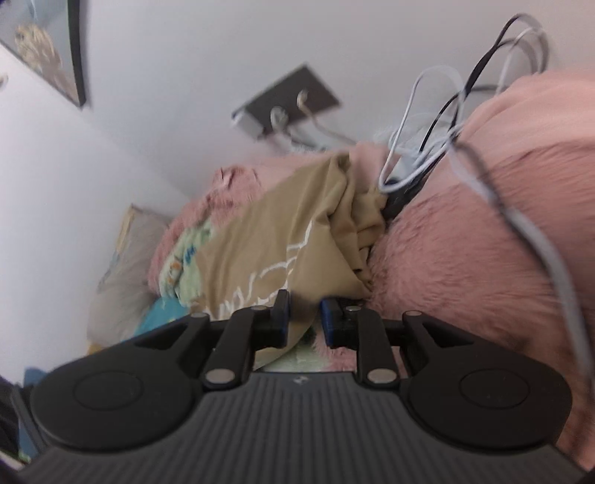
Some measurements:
**Question:** How far is the spot at pixel (239, 130) from where the picture was taken, in cm?
**Answer:** approx. 59.2cm

**Question:** How far is the spot at pixel (409, 99) from where the picture was taken, in cm?
**Answer:** approx. 33.3cm

**Question:** How far is the spot at pixel (210, 114) from where the picture was taken, in cm?
**Answer:** approx. 57.7cm

**Question:** How far is the spot at pixel (351, 25) from where the picture was taken, in cm?
**Answer:** approx. 26.6cm

**Question:** How far is the spot at pixel (174, 193) from where the picture was taken, in cm?
**Answer:** approx. 133.3cm

**Question:** How far is the spot at pixel (89, 247) from where the picture was taken, in cm?
**Answer:** approx. 106.1cm

